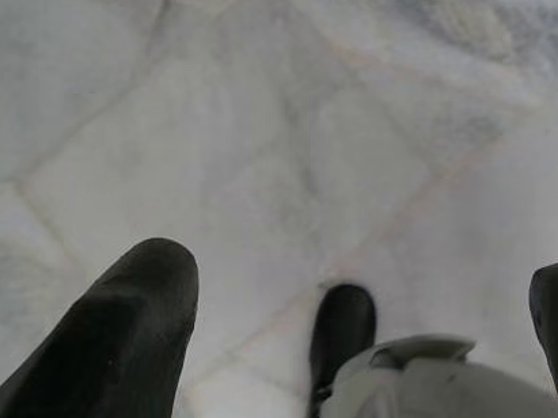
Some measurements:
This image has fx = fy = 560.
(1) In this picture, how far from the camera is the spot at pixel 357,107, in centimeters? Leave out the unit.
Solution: 63.5
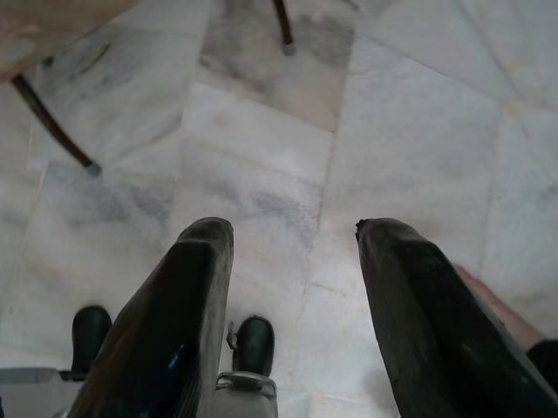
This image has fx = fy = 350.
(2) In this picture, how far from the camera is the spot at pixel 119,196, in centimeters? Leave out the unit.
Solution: 67.6
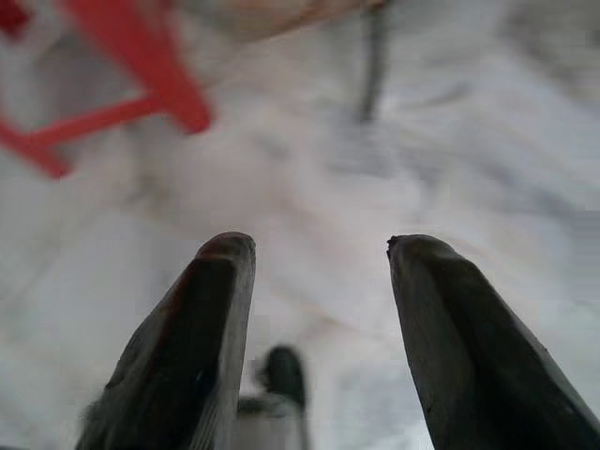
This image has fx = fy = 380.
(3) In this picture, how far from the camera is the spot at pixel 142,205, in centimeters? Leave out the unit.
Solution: 76.4
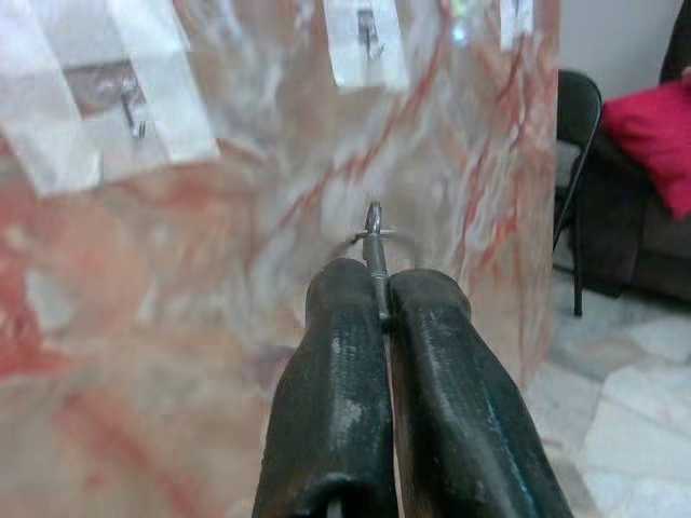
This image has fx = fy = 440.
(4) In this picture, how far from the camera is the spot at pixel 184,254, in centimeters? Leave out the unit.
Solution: 21.8
